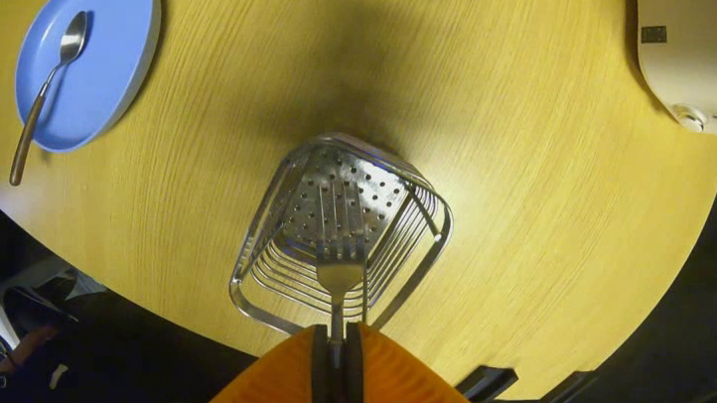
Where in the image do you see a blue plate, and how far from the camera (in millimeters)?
[115, 40], 185 millimeters

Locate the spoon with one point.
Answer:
[46, 87]

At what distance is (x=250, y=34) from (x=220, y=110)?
0.068 meters

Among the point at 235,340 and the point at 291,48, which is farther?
the point at 235,340

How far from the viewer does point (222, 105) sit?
0.209 m

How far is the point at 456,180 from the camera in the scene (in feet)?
0.711

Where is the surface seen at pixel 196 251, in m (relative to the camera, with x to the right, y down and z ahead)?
(-0.133, 0.047, 0.241)

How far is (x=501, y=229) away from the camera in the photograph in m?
0.226

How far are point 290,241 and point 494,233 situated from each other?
0.148 meters

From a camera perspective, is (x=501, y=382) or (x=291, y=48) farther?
(x=501, y=382)

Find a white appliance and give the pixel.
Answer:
(705, 47)

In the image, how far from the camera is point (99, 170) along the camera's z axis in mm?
227

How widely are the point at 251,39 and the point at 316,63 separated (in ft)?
0.176

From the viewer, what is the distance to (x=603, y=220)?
0.222 m

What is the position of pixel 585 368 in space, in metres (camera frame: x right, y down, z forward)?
(0.290, 0.238, 0.278)

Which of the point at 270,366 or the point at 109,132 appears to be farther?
the point at 109,132

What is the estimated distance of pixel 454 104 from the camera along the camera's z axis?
20.2cm

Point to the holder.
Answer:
(340, 230)

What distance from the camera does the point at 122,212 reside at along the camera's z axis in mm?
237

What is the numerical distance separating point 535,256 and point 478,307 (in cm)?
6.7

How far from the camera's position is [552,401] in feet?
0.958

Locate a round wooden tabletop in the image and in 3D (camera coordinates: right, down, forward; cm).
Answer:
[472, 81], at (7.8, -9.2, 19.7)
